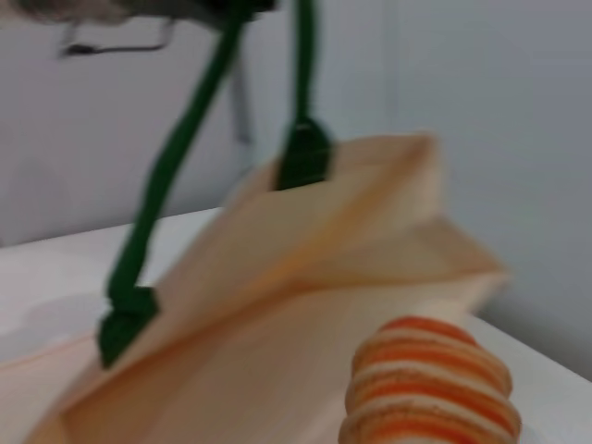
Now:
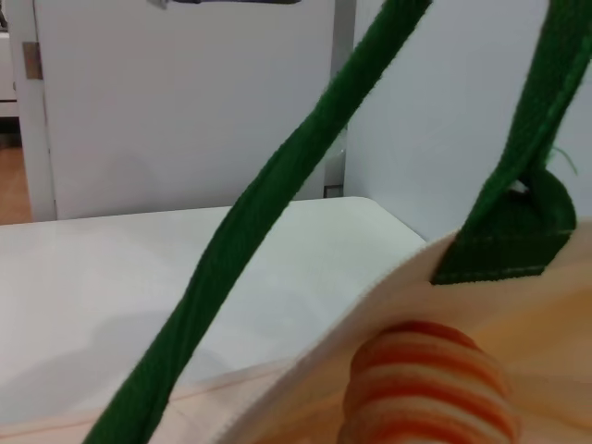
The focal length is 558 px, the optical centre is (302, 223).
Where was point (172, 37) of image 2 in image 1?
[101, 73]
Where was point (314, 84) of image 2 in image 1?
[232, 105]
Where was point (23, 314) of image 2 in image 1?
out of view
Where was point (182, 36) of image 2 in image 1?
[110, 72]
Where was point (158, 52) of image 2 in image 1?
[90, 87]
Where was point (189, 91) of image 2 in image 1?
[121, 119]
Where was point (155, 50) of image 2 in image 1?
[87, 85]
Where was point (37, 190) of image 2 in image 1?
out of view
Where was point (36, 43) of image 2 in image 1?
out of view
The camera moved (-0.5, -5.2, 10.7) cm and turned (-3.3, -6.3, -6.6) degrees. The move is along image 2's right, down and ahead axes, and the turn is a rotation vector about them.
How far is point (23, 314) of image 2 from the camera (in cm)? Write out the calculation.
In image 1: out of view, so can't triangulate
Depth ~ 49.5 cm
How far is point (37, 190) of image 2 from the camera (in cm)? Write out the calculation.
In image 1: out of view, so can't triangulate
Depth ~ 69.4 cm
